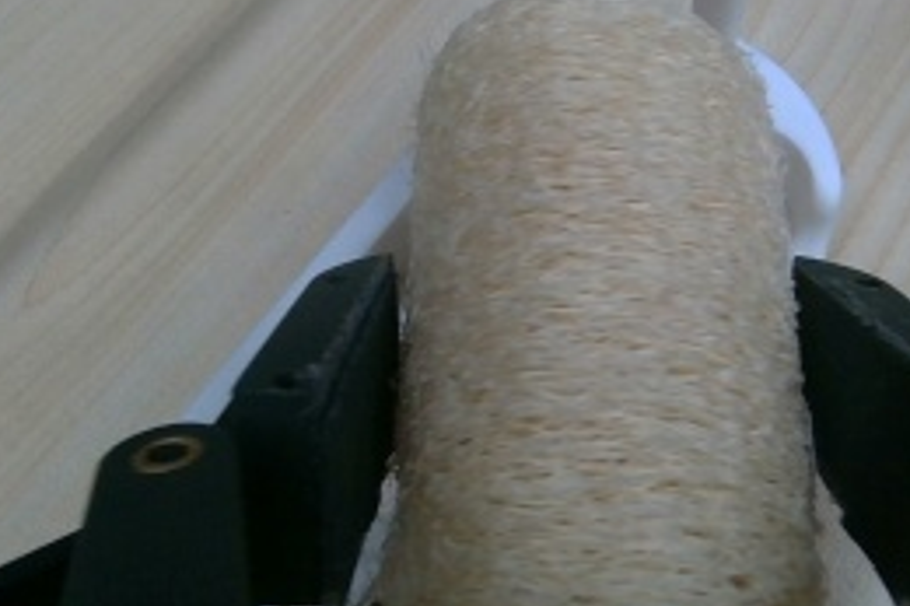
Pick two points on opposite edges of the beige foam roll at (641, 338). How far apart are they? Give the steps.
Real size ≈ 3.7 cm
Edges: (411, 338), (792, 338)
Size in pixels = 792 − 411 = 381 px
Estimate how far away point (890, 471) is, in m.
0.07
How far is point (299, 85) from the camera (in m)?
0.15
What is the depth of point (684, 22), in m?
0.08
